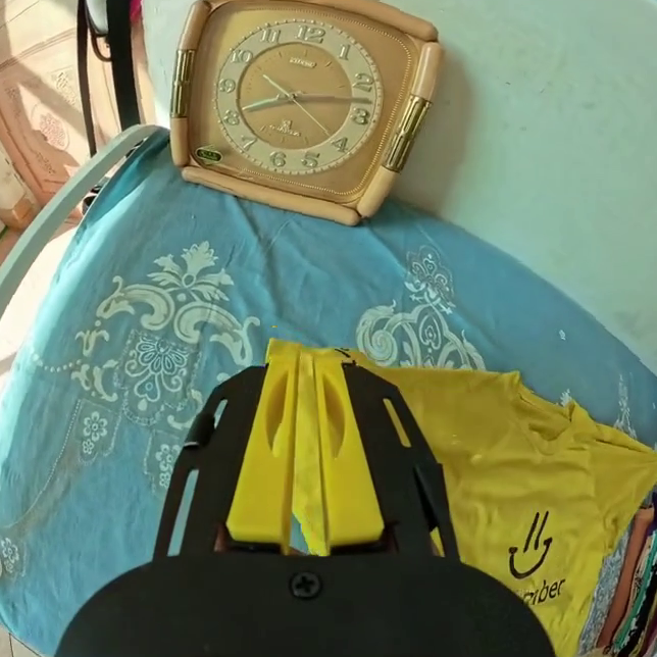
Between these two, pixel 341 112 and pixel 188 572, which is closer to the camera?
pixel 188 572

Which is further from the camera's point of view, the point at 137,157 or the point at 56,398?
the point at 137,157

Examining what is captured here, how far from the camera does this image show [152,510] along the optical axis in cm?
34.4

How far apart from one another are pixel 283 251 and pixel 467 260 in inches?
19.80

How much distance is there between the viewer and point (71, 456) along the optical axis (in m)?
0.333

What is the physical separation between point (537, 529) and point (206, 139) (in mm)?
1231

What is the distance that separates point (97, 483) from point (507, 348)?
36.59 inches

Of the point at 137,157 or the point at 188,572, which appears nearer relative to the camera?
the point at 188,572

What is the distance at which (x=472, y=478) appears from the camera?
493 mm

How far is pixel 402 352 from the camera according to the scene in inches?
22.75

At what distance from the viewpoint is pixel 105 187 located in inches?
20.59

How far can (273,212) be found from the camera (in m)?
0.649

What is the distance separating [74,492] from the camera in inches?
12.20

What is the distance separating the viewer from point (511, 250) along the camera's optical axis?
810 mm

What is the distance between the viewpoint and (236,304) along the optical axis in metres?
0.529

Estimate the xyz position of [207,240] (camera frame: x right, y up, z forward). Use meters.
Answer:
(-0.256, 0.196, 0.575)

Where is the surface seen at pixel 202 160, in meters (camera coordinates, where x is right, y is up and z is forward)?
(-0.293, 0.418, 0.599)

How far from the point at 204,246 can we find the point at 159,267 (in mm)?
105

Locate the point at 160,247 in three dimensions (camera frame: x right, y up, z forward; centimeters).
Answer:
(-35.2, 18.4, 54.0)

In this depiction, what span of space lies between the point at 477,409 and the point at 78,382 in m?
0.801

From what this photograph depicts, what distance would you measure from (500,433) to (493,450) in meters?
0.046

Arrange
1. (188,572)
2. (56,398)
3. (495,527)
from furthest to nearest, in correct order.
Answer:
(495,527) → (56,398) → (188,572)

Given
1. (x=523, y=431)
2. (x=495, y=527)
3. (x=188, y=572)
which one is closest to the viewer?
(x=188, y=572)
